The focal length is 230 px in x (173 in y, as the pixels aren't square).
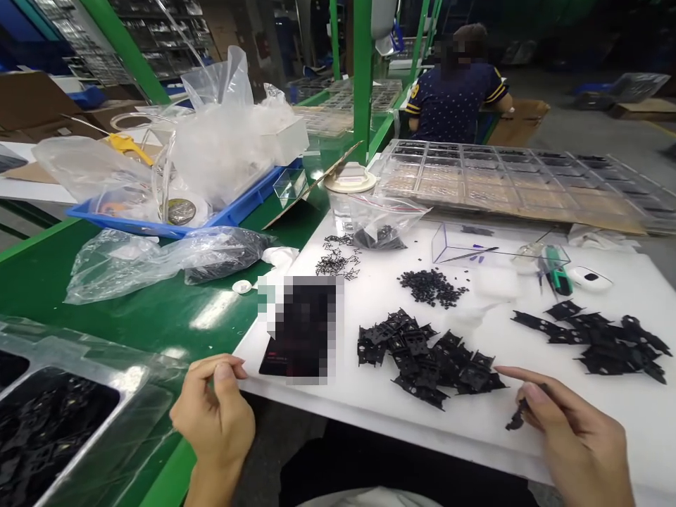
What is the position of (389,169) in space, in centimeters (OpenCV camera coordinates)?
(12.0, -26.1, 52.8)

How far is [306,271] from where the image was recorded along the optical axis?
378 millimetres

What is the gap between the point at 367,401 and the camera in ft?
0.813

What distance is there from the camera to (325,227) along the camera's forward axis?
0.491 metres

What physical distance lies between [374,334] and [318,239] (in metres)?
0.260

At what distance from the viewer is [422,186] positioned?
451 mm

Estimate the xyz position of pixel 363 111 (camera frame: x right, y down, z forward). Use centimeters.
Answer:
(6.4, -48.7, 58.1)

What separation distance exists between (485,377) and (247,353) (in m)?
0.284

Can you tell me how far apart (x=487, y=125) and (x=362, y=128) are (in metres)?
1.209

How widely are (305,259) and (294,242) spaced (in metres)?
0.164

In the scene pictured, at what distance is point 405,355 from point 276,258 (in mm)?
294

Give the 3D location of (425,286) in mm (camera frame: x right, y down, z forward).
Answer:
(133, 67, 344)

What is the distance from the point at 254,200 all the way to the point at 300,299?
1.250ft

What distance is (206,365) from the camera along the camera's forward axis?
224 mm

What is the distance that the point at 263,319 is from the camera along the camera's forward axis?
1.030 feet

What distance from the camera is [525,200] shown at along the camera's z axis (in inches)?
16.25

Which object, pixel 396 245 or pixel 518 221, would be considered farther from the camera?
pixel 518 221

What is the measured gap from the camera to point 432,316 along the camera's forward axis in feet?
1.027

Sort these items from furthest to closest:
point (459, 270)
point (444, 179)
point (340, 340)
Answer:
point (444, 179) → point (459, 270) → point (340, 340)

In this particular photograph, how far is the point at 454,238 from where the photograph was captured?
1.367 feet

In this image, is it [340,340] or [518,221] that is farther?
[518,221]

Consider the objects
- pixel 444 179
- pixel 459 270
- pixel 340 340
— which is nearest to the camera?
pixel 340 340
